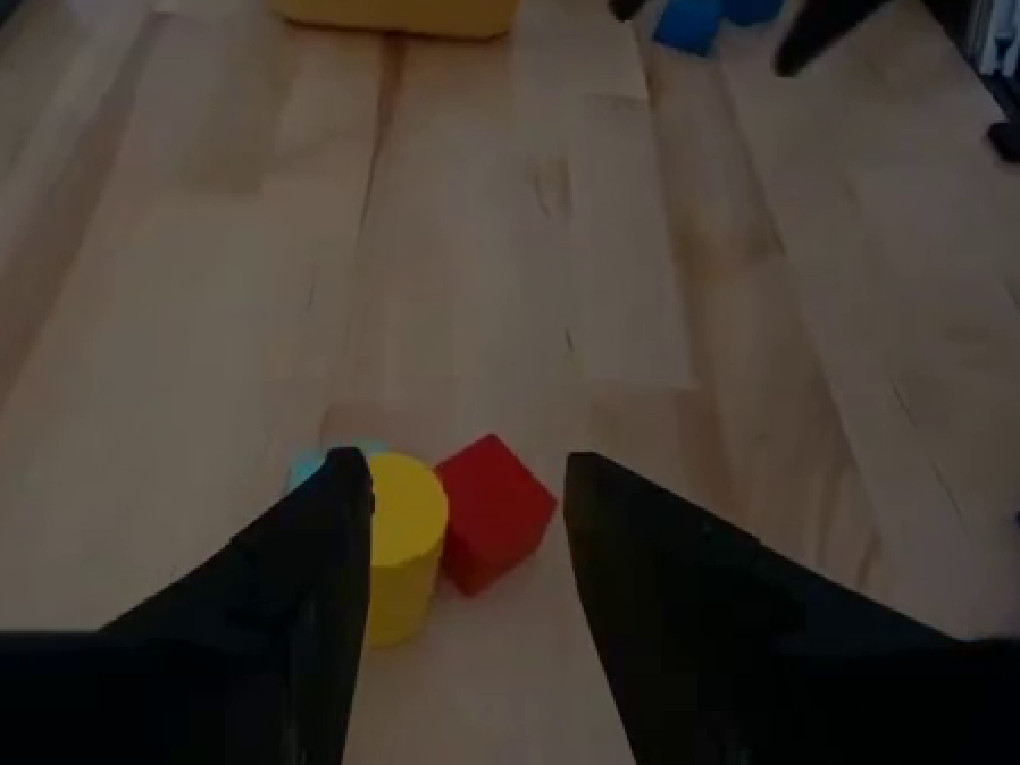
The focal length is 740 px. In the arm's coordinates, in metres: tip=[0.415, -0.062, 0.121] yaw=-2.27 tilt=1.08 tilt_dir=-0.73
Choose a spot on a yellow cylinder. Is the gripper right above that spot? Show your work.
Yellow cylinder: at (405, 532)
Where the gripper would land: (427, 724)
Offset right in the picture ≈ -0.009 m
Offset up in the picture ≈ 0.023 m
Picture right, in the arm's axes = (cos(yaw), sin(yaw)) = (cos(-2.27), sin(-2.27)) = (-0.644, -0.765)
Picture up, in the arm's axes = (-sin(yaw), cos(yaw)) = (0.765, -0.644)
Move = offset right * picture right + offset up * picture up = -0.009 * (-0.644, -0.765) + 0.023 * (0.765, -0.644) = (0.023, -0.008) m
New position = tip + move = (0.415, -0.062) + (0.023, -0.008) = (0.438, -0.070) m
Length of the move = sqrt(0.023^2 + (-0.008)^2) = 0.024 m
Lined up (within 0.02 m)? 0.024 >= 0.02, so no
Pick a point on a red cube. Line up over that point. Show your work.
Red cube: at (491, 507)
Where the gripper would land: (427, 724)
Offset right in the picture ≈ 0.016 m
Offset up in the picture ≈ 0.046 m
Picture right, in the arm's axes = (cos(yaw), sin(yaw)) = (cos(-2.27), sin(-2.27)) = (-0.644, -0.765)
Picture up, in the arm's axes = (-sin(yaw), cos(yaw)) = (0.765, -0.644)
Move = offset right * picture right + offset up * picture up = 0.016 * (-0.644, -0.765) + 0.046 * (0.765, -0.644) = (0.025, -0.042) m
New position = tip + move = (0.415, -0.062) + (0.025, -0.042) = (0.440, -0.104) m
Length of the move = sqrt(0.025^2 + (-0.042)^2) = 0.049 m
Lined up before the move (within 0.02 m)? 0.049 >= 0.02, so no
